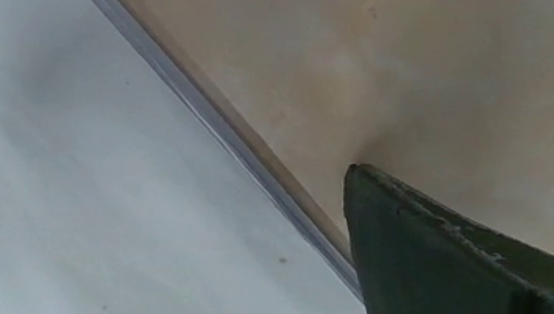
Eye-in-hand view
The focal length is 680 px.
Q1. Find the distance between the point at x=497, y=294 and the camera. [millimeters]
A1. Roughly 93 mm.

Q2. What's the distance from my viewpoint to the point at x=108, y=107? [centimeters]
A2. It's roughly 16.5 cm from the lens.

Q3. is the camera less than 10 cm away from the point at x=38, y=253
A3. no

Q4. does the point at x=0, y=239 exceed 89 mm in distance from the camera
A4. yes

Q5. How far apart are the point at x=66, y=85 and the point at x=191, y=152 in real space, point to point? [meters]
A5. About 0.036 m, straight-line.

